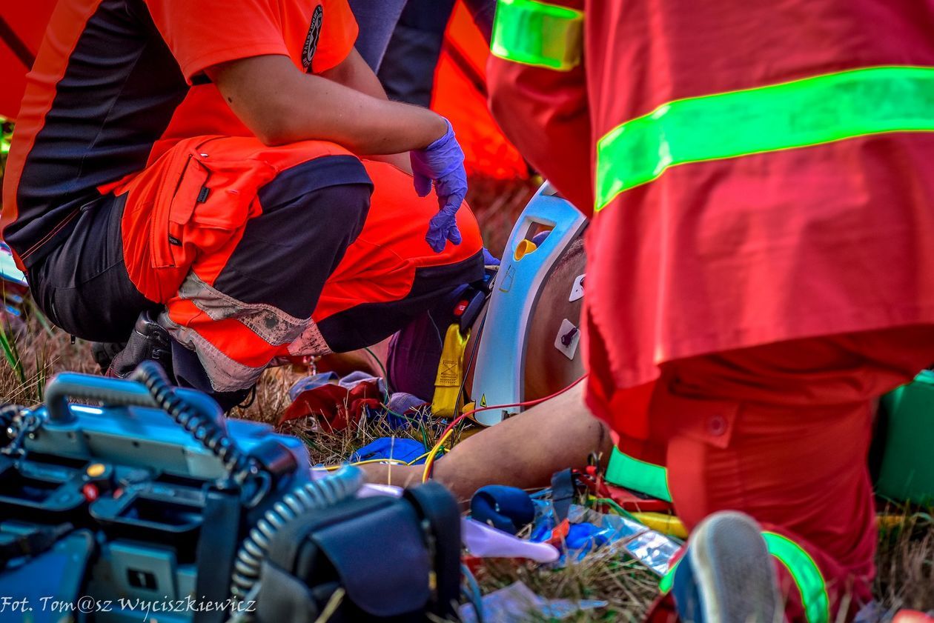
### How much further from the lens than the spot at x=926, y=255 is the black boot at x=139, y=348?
Around 73 centimetres

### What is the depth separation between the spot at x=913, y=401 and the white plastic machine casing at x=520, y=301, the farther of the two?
Around 40 centimetres

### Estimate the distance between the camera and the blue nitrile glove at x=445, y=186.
Around 228 centimetres

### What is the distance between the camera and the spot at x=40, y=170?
Around 214 centimetres

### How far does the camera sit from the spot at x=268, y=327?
Around 212 centimetres

